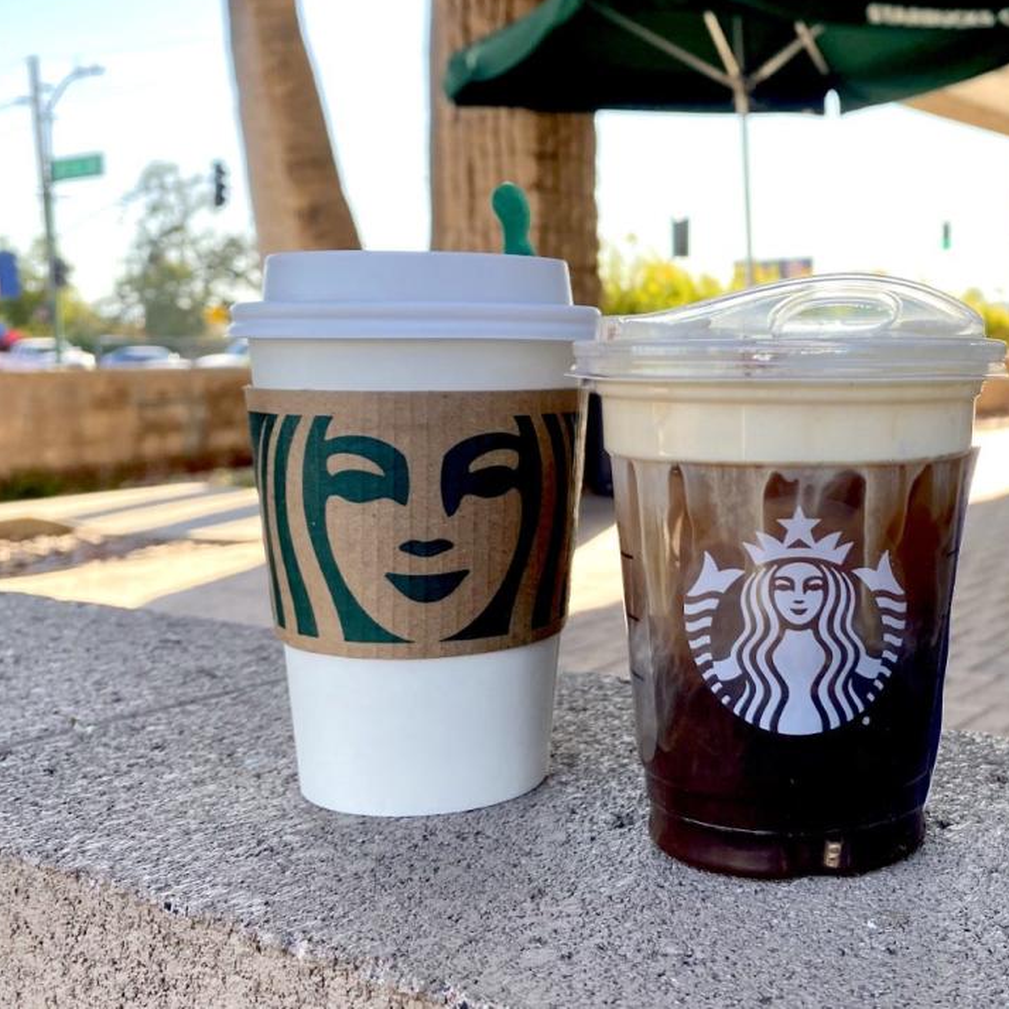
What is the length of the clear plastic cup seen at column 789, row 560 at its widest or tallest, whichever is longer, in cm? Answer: About 14.0 cm.
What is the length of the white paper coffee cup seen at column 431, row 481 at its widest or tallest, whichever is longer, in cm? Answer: About 14.6 cm.
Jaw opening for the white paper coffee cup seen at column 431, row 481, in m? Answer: About 0.079 m.
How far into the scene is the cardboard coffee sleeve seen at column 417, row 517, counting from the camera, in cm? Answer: About 51.9 cm.
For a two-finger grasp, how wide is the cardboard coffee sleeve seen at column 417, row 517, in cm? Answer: About 8.1 cm.
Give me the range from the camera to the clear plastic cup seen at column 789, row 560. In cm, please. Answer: About 46.8 cm.
